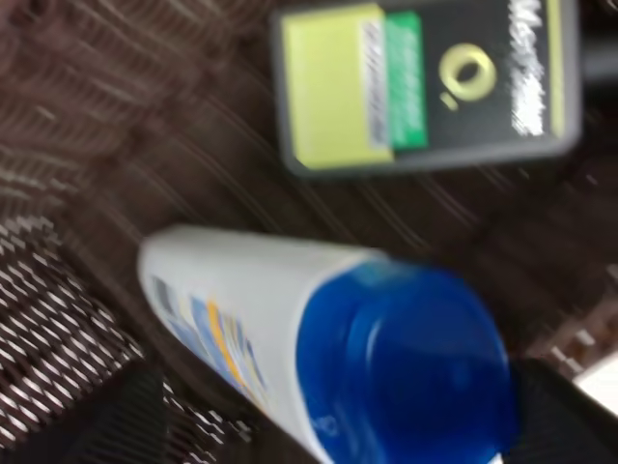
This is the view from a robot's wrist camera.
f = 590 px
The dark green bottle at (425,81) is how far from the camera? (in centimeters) Its depth is about 19.2 centimeters.
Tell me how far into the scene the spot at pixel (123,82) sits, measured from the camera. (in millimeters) 217 millimeters or so.
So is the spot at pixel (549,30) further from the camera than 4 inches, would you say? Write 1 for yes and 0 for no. 1
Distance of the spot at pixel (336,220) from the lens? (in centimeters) Roughly 24.4 centimeters.
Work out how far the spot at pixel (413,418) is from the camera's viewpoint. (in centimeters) Maybe 9.6 centimeters.
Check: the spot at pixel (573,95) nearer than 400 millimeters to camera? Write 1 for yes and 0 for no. 1
